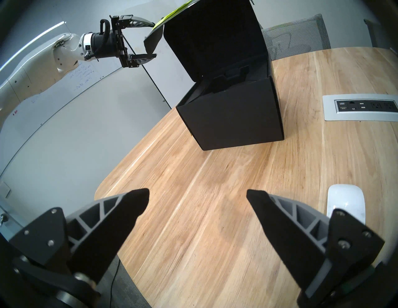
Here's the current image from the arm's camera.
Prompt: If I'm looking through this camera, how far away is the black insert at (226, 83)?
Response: 44 centimeters or so.

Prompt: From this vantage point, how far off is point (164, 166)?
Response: Approximately 50 centimeters.

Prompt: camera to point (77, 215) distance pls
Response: Approximately 6 centimeters.

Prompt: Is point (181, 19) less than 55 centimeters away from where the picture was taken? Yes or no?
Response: yes

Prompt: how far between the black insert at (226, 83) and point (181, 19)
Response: approx 22 centimeters

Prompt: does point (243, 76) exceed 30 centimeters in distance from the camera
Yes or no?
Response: yes

